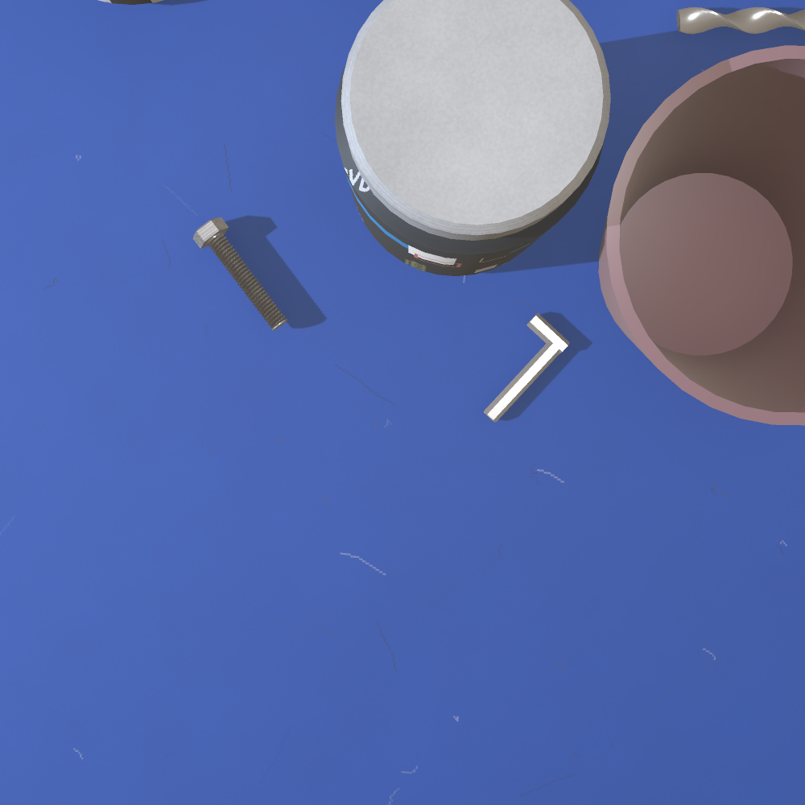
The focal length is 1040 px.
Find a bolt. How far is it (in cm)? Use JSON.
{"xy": [238, 270], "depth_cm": 31.4}
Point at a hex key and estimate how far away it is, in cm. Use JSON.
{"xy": [530, 369], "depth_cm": 31.8}
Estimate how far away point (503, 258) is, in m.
0.275
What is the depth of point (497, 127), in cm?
22.5
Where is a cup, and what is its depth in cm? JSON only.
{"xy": [718, 237], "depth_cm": 31.7}
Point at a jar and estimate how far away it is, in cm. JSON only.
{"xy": [470, 126], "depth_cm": 22.5}
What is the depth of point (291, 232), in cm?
32.1
